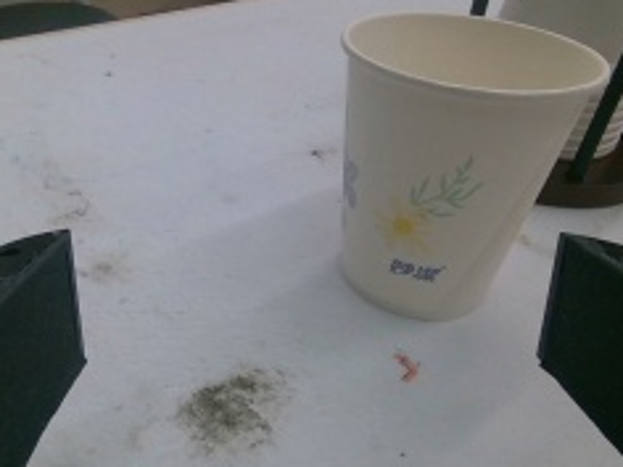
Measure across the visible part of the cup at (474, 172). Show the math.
Actual size ~ 9.6 cm
Endpoints: (473, 308), (476, 17)
Size in the image = sqrt((476 - 473)**2 + (308 - 17)**2) = 291 px
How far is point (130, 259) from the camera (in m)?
0.207
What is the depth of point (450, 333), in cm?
18.3
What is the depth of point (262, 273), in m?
0.204
